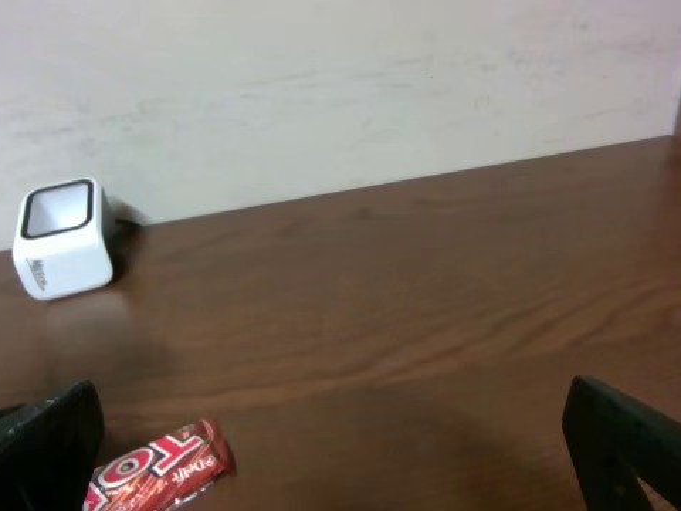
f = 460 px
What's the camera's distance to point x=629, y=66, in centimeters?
58.2 centimeters

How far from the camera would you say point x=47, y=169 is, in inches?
21.2 inches

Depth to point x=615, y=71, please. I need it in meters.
0.584 meters

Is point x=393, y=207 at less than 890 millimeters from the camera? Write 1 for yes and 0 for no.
1

